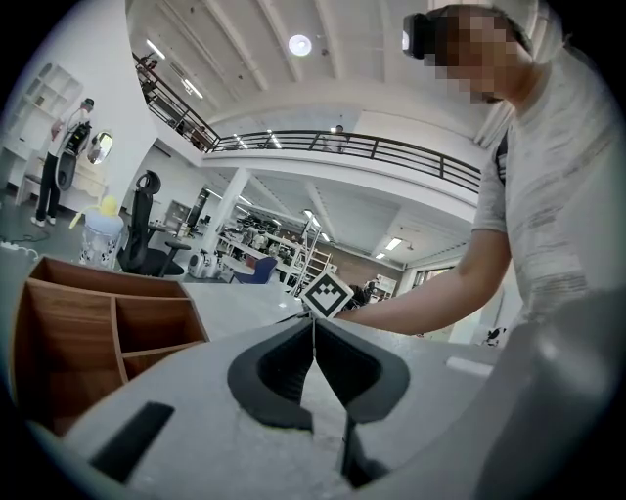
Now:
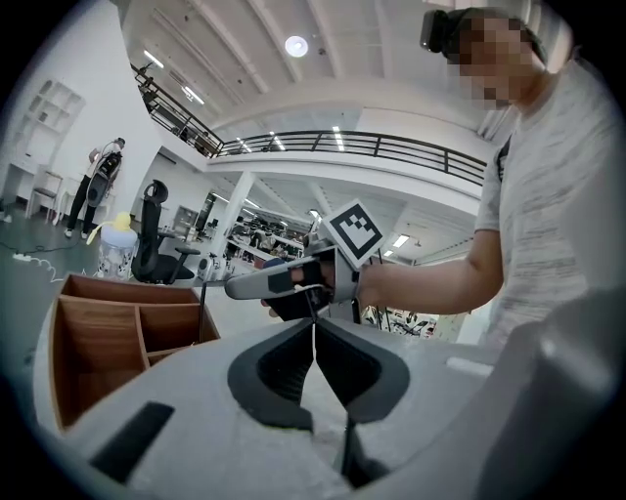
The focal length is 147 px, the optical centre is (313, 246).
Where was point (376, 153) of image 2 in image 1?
[372, 156]
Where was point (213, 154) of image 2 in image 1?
[209, 149]
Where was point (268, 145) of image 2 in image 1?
[265, 142]
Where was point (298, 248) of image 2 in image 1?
[291, 248]
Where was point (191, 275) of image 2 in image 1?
[180, 271]
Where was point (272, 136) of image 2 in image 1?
[269, 133]
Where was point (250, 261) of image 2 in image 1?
[242, 259]
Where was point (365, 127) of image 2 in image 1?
[363, 130]
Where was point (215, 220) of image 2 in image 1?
[208, 216]
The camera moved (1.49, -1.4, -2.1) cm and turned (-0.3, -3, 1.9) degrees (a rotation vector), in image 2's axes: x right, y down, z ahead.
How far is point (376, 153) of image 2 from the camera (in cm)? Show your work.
In image 1: (372, 156)
Lens distortion: too large to triangulate
Depth ≈ 235.2 cm
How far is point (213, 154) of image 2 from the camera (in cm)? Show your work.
In image 1: (209, 149)
Lens distortion: too large to triangulate
Depth ≈ 402.9 cm
